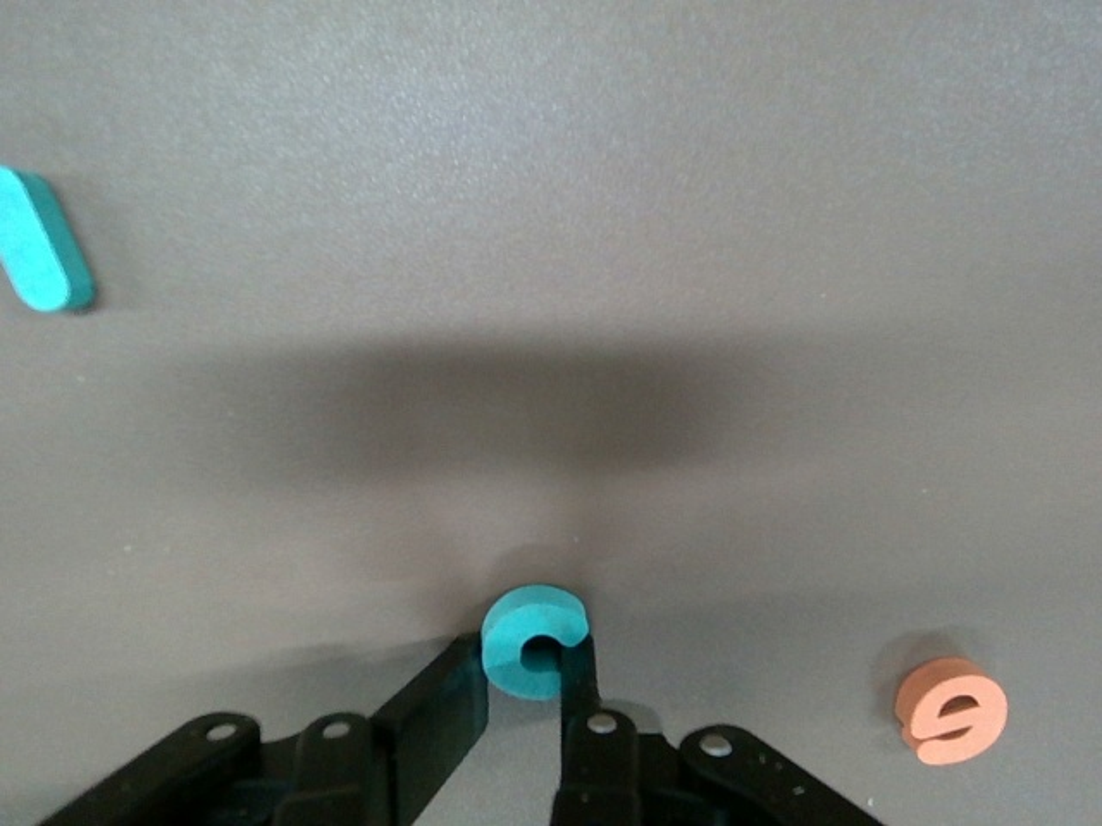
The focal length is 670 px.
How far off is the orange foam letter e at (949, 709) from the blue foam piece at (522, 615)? 11.1 centimeters.
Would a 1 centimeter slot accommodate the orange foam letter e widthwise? No.
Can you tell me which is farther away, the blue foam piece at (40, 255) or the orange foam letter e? The orange foam letter e.
